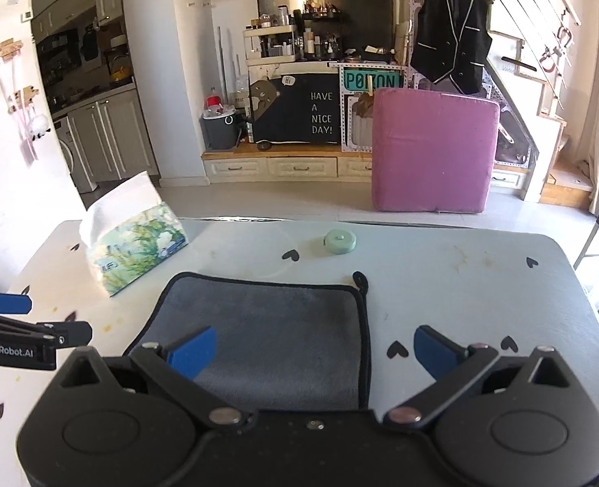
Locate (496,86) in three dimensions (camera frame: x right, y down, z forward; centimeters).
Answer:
(121.4, -99.9, 143.0)

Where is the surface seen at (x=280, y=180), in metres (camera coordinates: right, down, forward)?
(-0.141, -0.455, 2.170)

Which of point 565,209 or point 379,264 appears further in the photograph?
point 565,209

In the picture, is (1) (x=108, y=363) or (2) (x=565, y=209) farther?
(2) (x=565, y=209)

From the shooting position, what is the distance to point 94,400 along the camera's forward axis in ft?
0.17

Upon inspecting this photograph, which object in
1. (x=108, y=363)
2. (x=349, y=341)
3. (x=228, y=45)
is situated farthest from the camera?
(x=228, y=45)

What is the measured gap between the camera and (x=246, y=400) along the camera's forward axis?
0.972 feet

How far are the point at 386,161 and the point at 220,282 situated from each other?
1.46 metres

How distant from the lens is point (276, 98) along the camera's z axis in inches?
74.40

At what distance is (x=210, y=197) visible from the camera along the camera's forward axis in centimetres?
214.2

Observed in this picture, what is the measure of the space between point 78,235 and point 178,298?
0.43m

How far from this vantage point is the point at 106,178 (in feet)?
8.00

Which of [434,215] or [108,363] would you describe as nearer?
[108,363]

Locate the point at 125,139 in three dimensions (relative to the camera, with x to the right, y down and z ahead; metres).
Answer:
(-1.476, -0.872, 2.166)

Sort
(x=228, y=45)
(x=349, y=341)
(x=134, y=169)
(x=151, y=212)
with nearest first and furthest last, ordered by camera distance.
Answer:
(x=349, y=341) → (x=151, y=212) → (x=228, y=45) → (x=134, y=169)

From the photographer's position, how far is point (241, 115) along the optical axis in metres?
2.15

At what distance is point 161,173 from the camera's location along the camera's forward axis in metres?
2.31

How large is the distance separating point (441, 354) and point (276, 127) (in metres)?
2.12

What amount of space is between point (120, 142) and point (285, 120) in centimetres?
145.1

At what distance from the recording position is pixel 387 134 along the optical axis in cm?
158.4

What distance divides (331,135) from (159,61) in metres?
1.34

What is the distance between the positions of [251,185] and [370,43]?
1364 mm

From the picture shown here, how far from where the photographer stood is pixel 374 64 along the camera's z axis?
1.59 meters
